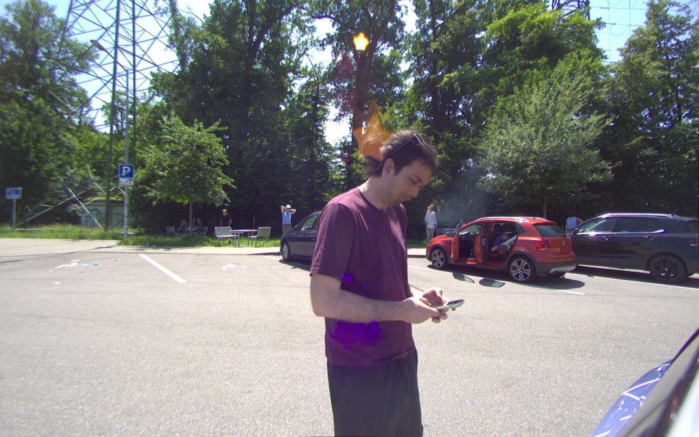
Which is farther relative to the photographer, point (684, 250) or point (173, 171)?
point (173, 171)

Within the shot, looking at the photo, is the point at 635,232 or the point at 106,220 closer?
the point at 635,232

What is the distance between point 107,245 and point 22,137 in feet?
58.6

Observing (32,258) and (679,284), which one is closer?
(679,284)

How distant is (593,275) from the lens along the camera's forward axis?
9163 mm

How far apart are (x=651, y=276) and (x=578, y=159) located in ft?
25.2

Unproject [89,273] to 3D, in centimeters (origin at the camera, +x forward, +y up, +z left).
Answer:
(896, -140, 634)

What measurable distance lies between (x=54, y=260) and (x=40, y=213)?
36424 millimetres

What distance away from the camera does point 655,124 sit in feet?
69.9

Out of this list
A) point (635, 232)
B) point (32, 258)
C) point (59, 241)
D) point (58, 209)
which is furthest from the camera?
point (58, 209)

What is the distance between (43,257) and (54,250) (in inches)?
89.7

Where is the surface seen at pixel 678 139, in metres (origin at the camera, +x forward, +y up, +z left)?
(18.93, 3.77, -17.46)

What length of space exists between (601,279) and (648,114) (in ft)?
76.4

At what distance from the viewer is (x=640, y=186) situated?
775 inches

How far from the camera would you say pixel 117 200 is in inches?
1488

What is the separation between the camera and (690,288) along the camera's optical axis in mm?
7494

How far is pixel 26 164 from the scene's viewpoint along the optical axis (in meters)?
26.6

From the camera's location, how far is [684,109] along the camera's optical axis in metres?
22.3

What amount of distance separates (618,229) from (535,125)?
32.6ft

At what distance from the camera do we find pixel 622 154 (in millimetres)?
19577

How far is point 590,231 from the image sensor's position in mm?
9724

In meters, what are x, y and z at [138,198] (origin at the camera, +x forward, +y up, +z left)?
(29.76, 1.24, 16.98)

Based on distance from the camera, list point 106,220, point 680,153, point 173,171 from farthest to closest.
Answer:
1. point 106,220
2. point 680,153
3. point 173,171
